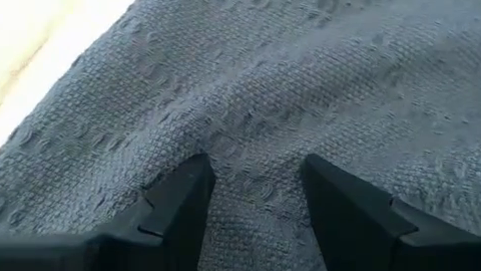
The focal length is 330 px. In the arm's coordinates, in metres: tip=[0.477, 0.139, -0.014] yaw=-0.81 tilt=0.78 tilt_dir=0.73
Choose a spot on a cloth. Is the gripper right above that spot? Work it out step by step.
Cloth: pixel (344, 47)
Where the gripper would land: (258, 177)
Error right in the image: about 0.034 m
Error up in the image: about 0.049 m
Image right, in the arm's axes = (cos(yaw), sin(yaw)) = (cos(-0.81), sin(-0.81)) = (0.689, -0.724)
Image up, in the arm's axes = (-sin(yaw), cos(yaw)) = (0.724, 0.689)
Move = error right * image right + error up * image up = 0.034 * (0.689, -0.724) + 0.049 * (0.724, 0.689) = (0.059, 0.009) m
Target = tip + move = (0.477, 0.139) + (0.059, 0.009) = (0.536, 0.148) m
Length of the move = sqrt(0.059^2 + 0.009^2) = 0.060 m
Lined up (within 0.02 m)? 0.060 >= 0.02, so no
